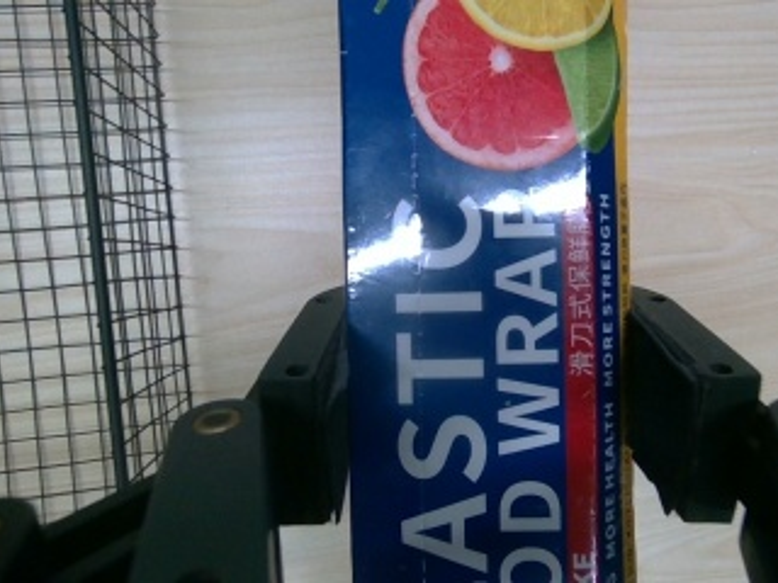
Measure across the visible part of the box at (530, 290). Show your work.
Real span ≈ 4.6 cm
Edges: (346, 293), (630, 289)
Span in pixels = √((630 - 346)² + (293 - 289)²) = 284 px
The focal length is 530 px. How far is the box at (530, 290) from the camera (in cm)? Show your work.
Distance from the camera = focal length × real span / span in pixels = 530 × 4.6 / 284 = 8.6 cm
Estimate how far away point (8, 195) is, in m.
0.222
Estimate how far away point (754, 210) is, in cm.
26.9
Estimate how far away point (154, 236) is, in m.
0.231
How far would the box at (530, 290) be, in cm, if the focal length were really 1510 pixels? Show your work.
Distance from the camera = focal length × real span / span in pixels = 1510 × 4.6 / 284 = 24.5 cm
